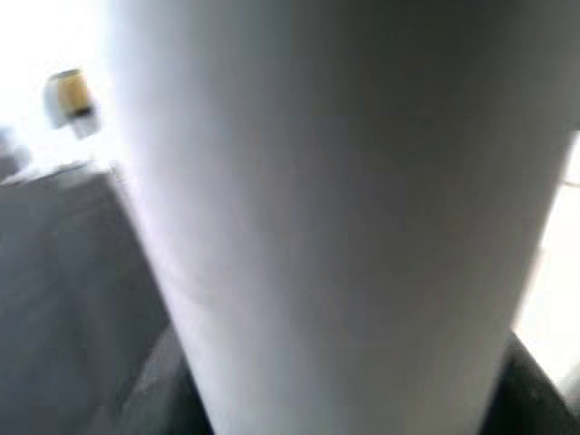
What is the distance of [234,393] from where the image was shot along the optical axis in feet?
0.207

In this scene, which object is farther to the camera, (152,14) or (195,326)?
(195,326)

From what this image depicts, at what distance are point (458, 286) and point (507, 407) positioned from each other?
3.3 cm

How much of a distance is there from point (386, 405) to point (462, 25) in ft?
0.178

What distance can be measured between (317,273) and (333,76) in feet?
0.078

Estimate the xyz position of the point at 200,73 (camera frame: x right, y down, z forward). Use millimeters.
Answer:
(-9, -15, 40)

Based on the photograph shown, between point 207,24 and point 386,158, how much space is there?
0.077 ft

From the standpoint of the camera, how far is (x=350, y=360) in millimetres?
54

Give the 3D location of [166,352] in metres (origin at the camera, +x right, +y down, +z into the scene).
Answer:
(-0.023, 0.026, 0.068)

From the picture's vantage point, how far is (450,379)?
0.193 ft

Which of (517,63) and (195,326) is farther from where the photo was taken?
(195,326)

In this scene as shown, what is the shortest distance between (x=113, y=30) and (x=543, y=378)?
85 millimetres

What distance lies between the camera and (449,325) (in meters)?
0.052

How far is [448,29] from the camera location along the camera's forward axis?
36 millimetres

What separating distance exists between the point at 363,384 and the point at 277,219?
30 millimetres

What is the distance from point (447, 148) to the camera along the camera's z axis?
0.133 ft

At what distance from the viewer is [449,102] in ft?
0.126

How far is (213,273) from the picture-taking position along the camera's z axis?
5.3 centimetres

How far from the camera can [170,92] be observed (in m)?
0.042

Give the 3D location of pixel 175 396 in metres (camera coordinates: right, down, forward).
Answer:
(-0.019, 0.031, 0.063)
